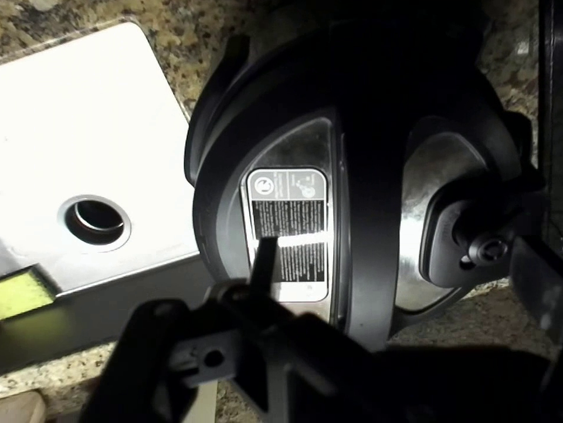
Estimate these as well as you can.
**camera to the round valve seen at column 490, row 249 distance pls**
24.1 cm

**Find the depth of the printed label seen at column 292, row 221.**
27.2 cm

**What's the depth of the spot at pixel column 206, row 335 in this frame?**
11.3 cm

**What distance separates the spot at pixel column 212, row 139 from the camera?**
26.6 cm

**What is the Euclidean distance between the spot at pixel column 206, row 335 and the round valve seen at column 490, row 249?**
19.0 cm

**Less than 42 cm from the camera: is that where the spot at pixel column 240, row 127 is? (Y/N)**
Y

